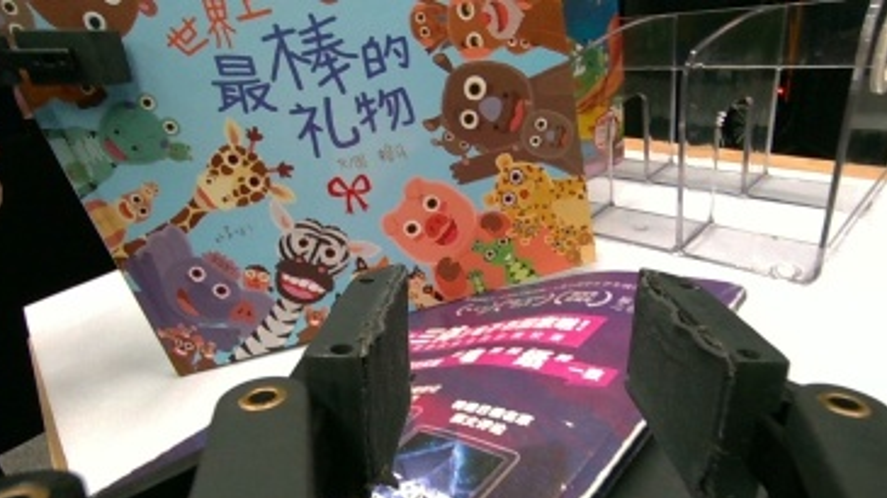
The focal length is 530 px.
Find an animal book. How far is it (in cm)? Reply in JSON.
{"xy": [329, 139], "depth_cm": 27.3}
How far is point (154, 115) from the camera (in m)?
0.253
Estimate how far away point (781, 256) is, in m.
0.313
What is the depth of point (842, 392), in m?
0.070
